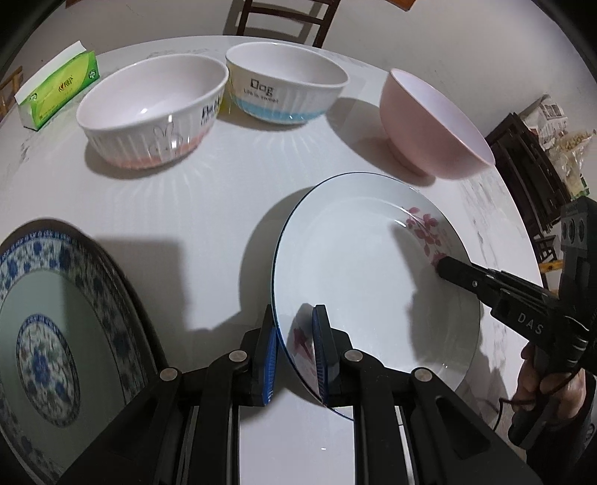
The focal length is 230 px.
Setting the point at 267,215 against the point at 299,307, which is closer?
the point at 299,307

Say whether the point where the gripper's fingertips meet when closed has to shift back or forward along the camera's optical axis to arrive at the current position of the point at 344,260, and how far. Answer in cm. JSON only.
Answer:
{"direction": "forward", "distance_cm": 2.0}

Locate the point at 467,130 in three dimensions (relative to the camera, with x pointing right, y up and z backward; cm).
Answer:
(22.2, 16.1, -20.6)

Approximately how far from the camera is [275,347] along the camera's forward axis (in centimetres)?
9.6

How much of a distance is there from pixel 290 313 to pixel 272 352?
28mm

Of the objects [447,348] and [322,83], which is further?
[322,83]

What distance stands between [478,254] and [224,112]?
1.067 feet

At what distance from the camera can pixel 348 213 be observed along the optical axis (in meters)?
0.158

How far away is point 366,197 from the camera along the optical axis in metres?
0.162

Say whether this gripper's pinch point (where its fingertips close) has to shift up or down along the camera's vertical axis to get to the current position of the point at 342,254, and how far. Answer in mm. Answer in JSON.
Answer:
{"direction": "up", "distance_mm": 34}

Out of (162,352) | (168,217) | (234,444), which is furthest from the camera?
(168,217)

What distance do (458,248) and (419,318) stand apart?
71 millimetres

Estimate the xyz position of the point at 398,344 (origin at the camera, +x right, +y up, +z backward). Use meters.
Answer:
(0.071, -0.064, -0.142)

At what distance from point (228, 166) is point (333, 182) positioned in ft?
0.265

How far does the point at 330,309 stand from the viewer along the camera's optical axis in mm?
135

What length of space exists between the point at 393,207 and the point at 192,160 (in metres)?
0.163

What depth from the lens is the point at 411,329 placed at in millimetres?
149

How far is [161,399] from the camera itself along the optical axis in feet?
0.169

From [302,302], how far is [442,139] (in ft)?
0.563

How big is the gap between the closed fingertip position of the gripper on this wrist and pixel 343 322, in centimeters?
3.0

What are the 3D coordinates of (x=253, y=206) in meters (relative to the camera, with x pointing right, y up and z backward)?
(-0.030, 0.032, -0.154)

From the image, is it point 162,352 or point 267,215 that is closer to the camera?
point 162,352

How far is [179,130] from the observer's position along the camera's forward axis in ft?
0.355

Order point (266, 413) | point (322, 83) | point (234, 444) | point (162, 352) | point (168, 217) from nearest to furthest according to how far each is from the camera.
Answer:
point (234, 444), point (162, 352), point (266, 413), point (168, 217), point (322, 83)

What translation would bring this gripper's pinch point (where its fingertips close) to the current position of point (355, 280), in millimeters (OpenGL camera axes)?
(39, 17, -19)

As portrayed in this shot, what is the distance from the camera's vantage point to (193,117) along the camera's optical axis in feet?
0.354

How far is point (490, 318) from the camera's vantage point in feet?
0.615
